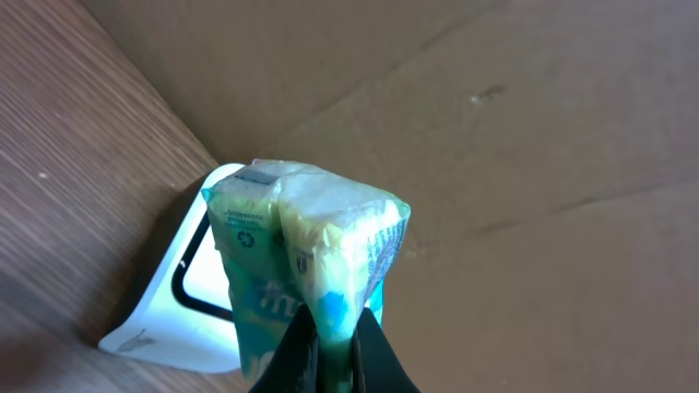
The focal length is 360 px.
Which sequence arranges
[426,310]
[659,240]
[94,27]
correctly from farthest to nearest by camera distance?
[426,310], [94,27], [659,240]

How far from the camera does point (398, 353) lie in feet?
1.286

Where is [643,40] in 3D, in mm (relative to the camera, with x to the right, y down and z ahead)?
(150, -78, 177)

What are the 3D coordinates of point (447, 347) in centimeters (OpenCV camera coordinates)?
(10.3, 15.6, 35.9)

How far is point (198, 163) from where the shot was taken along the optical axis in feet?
0.996

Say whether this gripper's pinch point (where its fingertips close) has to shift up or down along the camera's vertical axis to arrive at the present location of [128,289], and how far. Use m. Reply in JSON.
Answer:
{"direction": "down", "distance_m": 0.028}

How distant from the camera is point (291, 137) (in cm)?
28.8

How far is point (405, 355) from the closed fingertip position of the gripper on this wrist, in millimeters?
334

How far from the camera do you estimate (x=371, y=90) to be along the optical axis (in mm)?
241

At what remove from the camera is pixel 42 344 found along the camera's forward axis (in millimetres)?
192

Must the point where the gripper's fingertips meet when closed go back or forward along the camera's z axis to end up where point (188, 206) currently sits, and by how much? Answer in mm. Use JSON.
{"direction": "forward", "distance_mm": 114}

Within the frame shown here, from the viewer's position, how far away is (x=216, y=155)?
0.321m

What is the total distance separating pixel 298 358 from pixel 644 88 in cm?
22.6

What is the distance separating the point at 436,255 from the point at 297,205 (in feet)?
0.775

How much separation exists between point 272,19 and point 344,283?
0.219 metres

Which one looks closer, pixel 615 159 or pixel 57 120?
pixel 615 159

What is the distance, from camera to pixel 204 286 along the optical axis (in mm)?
203

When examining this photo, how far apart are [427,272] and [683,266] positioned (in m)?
0.173

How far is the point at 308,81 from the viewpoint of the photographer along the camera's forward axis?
0.836 ft

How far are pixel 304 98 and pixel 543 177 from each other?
0.175 meters

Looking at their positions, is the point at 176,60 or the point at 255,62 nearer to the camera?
the point at 255,62

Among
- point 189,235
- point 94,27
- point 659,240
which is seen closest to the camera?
point 189,235

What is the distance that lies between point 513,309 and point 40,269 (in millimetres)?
340

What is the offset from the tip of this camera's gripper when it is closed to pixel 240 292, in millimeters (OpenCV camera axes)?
(-32, -5, 13)

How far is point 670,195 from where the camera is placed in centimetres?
21.2

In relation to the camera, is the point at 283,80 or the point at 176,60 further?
the point at 176,60

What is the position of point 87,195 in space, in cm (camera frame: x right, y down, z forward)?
(-17.1, 0.1, 23.1)
